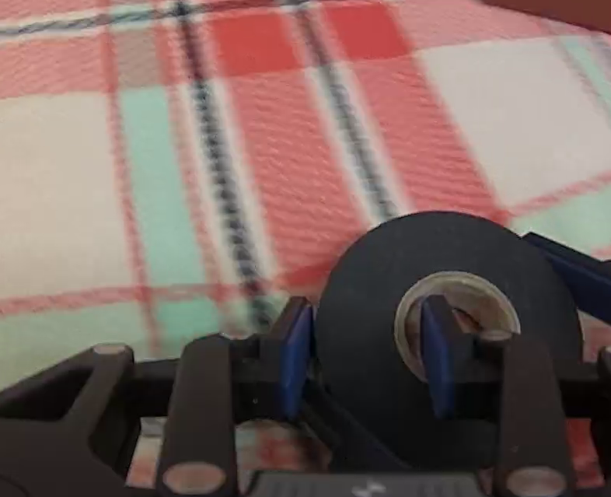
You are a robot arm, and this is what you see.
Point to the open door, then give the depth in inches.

The camera can't see the open door from here.

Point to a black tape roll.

<445, 241>

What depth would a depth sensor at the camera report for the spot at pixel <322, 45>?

It's about 8.9in away.

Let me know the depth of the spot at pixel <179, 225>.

Roughly 7.1in.

